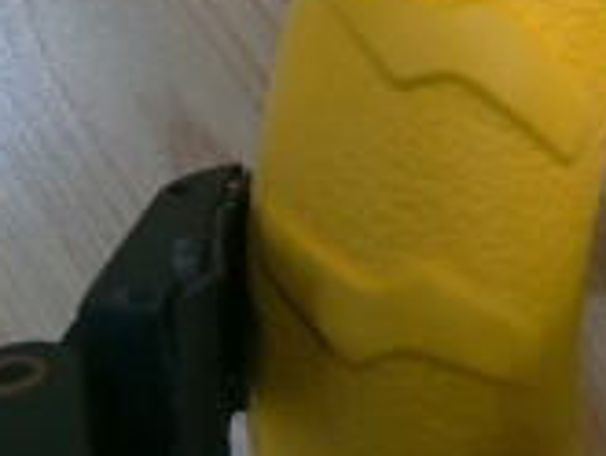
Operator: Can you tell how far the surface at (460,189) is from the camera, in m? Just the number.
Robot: 0.075
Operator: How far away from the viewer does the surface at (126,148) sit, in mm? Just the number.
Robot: 121
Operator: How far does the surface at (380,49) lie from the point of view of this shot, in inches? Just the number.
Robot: 2.9
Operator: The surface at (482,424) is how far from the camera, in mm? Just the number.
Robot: 70
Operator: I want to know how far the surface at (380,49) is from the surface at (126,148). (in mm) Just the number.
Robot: 58
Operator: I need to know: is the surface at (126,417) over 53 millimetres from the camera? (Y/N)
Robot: Y
